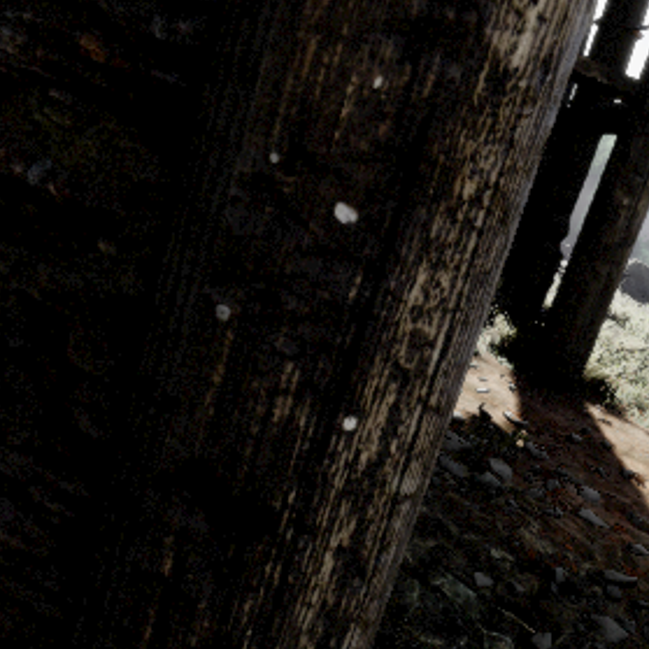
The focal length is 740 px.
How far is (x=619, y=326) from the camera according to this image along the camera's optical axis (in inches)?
435

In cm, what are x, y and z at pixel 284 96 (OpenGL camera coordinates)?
(-5, 30, -97)

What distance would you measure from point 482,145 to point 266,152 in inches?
11.3

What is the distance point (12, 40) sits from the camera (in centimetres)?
108

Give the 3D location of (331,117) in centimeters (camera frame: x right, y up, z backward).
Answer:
(1, 27, -95)

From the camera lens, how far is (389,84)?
94 cm

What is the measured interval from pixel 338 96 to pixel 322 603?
2.40 feet

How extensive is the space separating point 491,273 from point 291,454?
0.41 m

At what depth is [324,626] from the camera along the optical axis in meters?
1.14

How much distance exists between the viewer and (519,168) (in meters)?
1.07

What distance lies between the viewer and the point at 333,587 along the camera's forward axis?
3.68 ft

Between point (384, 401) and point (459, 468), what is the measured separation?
3032 mm

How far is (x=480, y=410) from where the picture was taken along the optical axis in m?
4.88

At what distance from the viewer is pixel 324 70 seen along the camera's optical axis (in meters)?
0.95

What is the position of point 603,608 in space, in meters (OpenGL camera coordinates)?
(1.21, -1.24, -3.32)

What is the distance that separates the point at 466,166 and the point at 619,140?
5.63 meters

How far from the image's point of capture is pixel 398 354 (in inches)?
41.0

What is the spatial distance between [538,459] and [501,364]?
199cm
